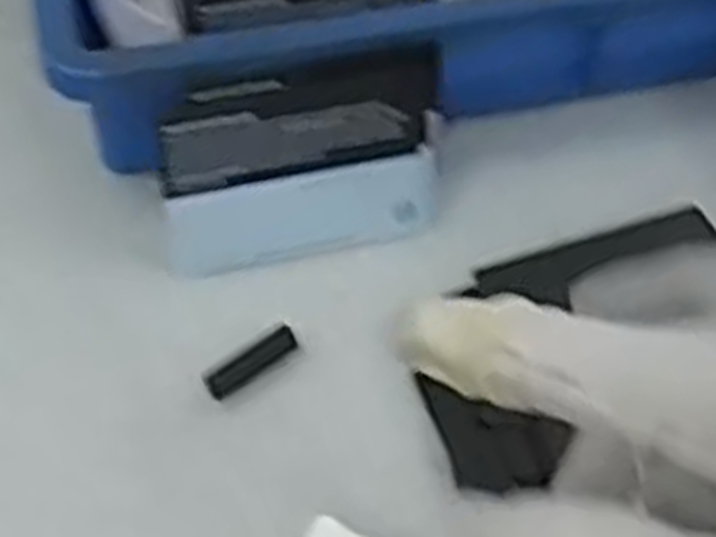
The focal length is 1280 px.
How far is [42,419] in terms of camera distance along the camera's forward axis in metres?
0.381

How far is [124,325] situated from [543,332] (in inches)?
8.13

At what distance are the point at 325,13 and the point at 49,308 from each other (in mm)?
132

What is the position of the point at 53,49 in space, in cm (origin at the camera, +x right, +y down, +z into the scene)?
(-9.6, -6.9, 39.7)

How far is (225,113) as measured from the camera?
1.305 ft

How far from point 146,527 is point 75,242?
4.19 inches

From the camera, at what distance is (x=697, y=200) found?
0.437 m

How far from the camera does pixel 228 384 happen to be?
0.384 meters

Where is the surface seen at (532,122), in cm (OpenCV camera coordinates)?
(6.4, -5.4, 46.6)

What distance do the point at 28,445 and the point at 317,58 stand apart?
0.475 ft

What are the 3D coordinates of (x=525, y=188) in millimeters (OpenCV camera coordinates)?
(58, -28, 445)

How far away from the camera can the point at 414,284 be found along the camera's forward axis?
0.407 metres

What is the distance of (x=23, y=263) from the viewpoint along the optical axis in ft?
1.360

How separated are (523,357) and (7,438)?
0.204 m

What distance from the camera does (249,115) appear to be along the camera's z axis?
400mm

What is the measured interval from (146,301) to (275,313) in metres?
0.042

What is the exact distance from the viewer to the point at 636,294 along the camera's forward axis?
0.908 ft

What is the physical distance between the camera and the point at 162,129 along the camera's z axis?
39.7 centimetres
